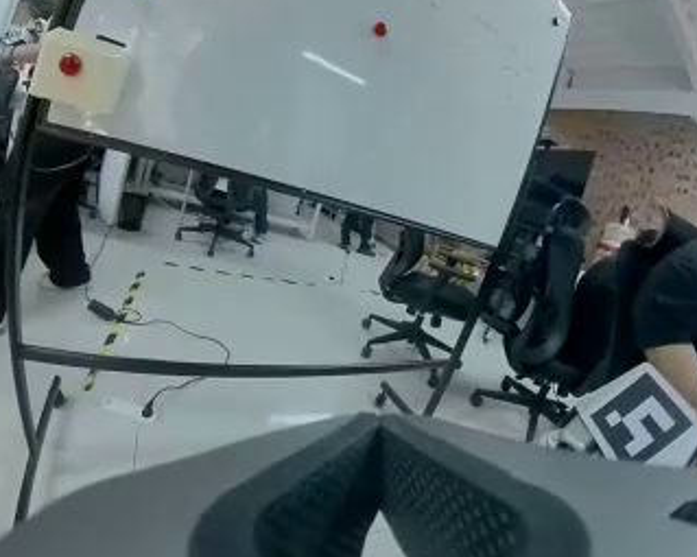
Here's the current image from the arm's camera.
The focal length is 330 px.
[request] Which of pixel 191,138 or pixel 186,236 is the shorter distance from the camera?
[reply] pixel 191,138
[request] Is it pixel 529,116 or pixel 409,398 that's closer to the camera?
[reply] pixel 529,116
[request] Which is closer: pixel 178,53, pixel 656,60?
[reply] pixel 178,53
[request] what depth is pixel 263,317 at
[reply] 2.18 m
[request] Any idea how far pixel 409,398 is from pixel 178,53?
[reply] 1.83 m
